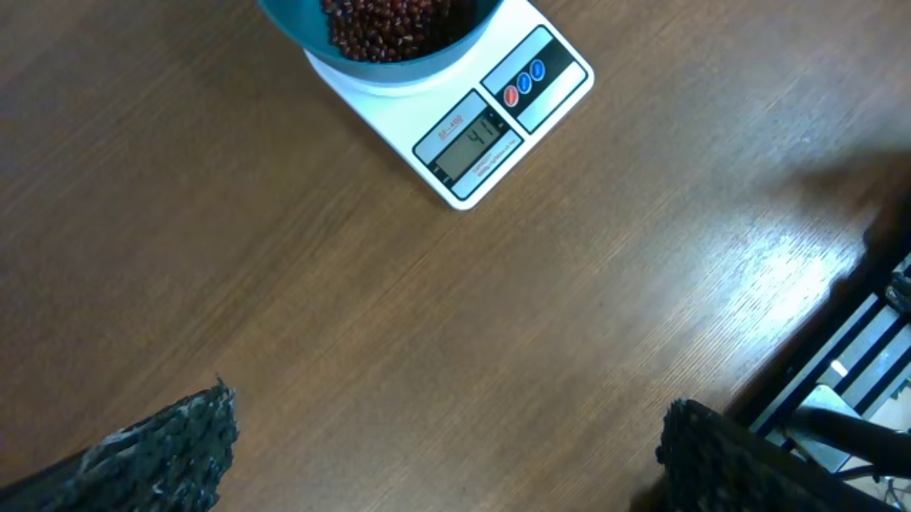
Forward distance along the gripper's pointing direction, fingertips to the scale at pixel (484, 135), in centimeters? ~28.4 centimeters
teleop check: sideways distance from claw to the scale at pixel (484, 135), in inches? right: 0.8 inches
